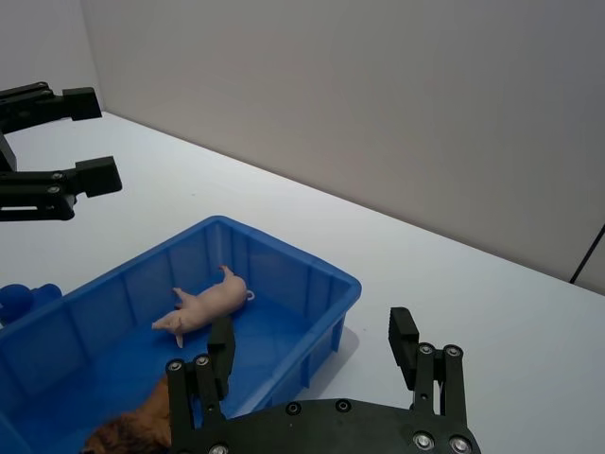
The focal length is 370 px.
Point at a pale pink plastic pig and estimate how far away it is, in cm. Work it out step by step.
Location: (225, 297)
Edge pixels: (160, 330), (238, 276)
Apparent span = √((238 - 160)² + (330 - 276)²) = 95 px
True span ≈ 8.6 cm
Distance from the camera = focal length × true span / apparent span = 370 × 8.6 / 95 = 33.5 cm
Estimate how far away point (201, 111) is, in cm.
68.6
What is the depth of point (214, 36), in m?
0.594
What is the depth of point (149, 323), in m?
0.351
